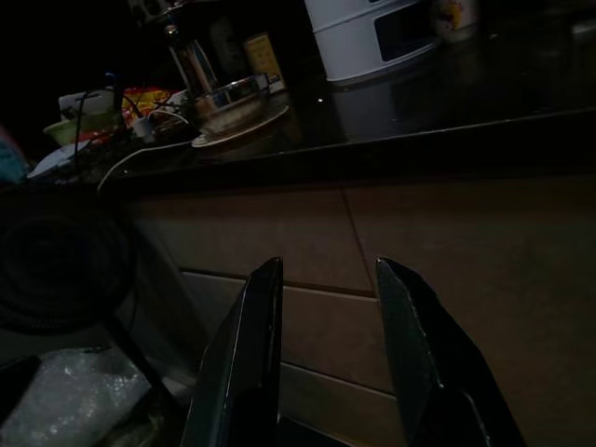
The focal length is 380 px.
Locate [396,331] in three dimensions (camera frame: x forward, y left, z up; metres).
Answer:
(0.091, -0.023, -0.028)

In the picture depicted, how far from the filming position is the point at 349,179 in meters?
0.415

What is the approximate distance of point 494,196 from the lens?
1.163ft

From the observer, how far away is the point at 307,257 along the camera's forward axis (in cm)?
56.1

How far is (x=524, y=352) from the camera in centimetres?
44.1

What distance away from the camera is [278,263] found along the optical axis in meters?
0.101

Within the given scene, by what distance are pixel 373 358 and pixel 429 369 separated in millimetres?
588

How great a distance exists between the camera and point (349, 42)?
0.674 metres

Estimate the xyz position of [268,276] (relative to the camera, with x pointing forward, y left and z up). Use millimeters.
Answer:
(94, 8, -15)

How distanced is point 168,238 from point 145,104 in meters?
0.577

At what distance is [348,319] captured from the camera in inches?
23.35

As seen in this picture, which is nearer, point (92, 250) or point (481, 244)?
point (481, 244)

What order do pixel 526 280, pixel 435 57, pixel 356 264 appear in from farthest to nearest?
1. pixel 435 57
2. pixel 356 264
3. pixel 526 280

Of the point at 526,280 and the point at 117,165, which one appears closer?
the point at 526,280

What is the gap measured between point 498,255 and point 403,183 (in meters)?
0.121

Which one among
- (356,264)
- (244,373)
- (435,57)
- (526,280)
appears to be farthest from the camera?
(435,57)

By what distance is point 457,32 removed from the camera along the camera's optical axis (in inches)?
27.87

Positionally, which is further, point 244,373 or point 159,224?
point 159,224

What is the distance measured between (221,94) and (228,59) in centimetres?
33.2

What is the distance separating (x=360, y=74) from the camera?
68.9 centimetres

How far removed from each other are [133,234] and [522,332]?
2.524ft

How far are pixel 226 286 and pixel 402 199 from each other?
0.462 m

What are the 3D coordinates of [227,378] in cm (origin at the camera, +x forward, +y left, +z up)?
(6.7, 1.3, -2.9)
